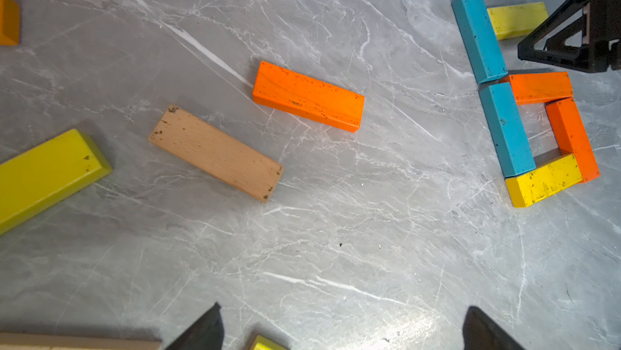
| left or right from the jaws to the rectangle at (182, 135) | left |
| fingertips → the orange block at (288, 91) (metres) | 0.16 |
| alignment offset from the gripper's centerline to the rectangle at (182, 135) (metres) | left: 0.11 and up: 0.03 |
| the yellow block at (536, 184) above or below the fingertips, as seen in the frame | above |
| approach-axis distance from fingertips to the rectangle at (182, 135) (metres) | 0.11 |
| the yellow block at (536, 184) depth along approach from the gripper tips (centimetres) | 17 |
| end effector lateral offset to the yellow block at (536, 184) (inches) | right: 8 |
